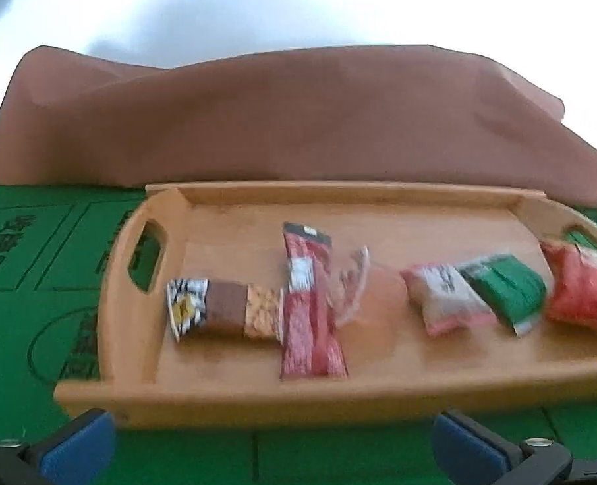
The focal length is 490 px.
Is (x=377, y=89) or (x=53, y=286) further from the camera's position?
(x=377, y=89)

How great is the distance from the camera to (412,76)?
0.549 meters

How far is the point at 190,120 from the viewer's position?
0.472m

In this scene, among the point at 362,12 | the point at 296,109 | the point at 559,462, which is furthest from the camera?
the point at 362,12

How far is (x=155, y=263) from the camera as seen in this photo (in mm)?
347

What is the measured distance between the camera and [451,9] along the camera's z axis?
86.4 cm

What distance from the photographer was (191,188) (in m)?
0.413

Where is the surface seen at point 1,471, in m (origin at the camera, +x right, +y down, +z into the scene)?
(-0.055, 0.042, 0.072)

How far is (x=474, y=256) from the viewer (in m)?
0.359

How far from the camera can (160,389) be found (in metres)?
0.203

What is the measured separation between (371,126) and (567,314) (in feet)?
0.993

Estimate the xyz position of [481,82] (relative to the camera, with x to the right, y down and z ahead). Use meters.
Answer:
(0.232, -0.207, 0.574)

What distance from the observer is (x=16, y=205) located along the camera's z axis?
45.0 centimetres

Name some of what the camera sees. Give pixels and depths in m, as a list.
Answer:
- long red stick pack [310,304]: 0.273 m
- peanut bar [225,310]: 0.261 m

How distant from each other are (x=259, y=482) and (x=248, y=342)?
8.4cm

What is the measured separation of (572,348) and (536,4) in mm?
880

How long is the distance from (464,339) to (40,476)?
0.248 metres

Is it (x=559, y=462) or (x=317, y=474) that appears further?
(x=317, y=474)
